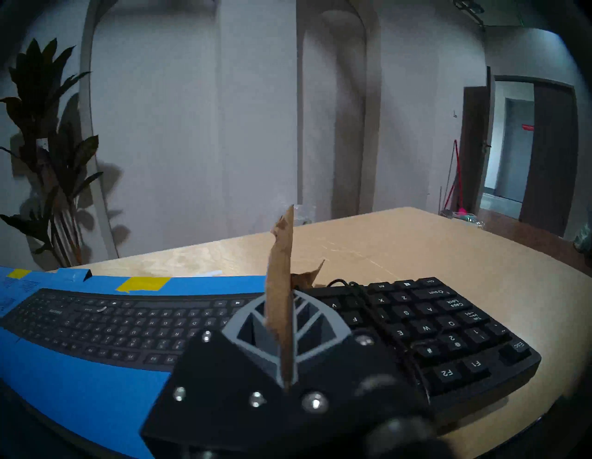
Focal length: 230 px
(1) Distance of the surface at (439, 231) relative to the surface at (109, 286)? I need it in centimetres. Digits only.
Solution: 54.2
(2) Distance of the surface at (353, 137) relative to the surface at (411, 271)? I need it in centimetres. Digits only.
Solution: 195.4
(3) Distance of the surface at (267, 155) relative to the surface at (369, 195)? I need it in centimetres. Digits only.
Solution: 108.7
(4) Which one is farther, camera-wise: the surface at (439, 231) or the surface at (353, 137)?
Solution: surface at (353, 137)
